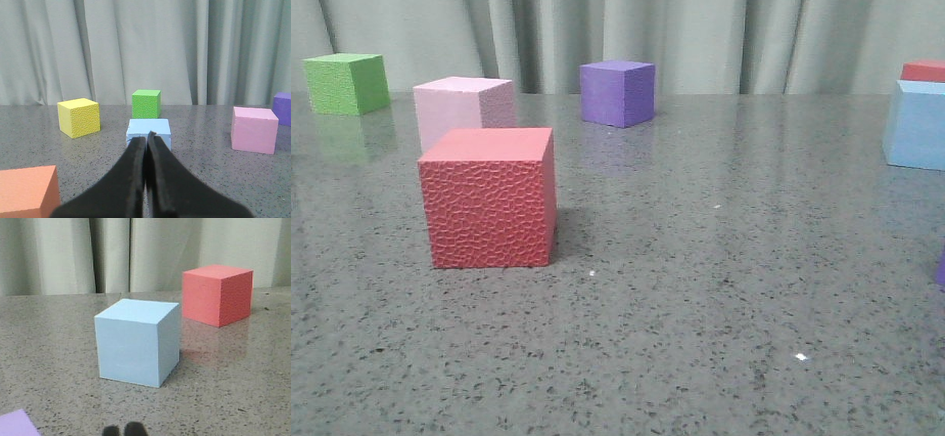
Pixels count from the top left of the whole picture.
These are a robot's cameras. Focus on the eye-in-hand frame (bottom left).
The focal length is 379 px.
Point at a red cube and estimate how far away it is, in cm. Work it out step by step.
Position in the image: (218, 293)
Opposite edges: (182, 296), (252, 296)
Apparent span = 252 - 182 = 70 px
True span ~ 8.5 cm
Depth = focal length * true span / apparent span = 379 * 8.5 / 70 = 46.0 cm
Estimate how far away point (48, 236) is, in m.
0.616
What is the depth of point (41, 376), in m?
0.368
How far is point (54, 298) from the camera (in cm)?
61.9
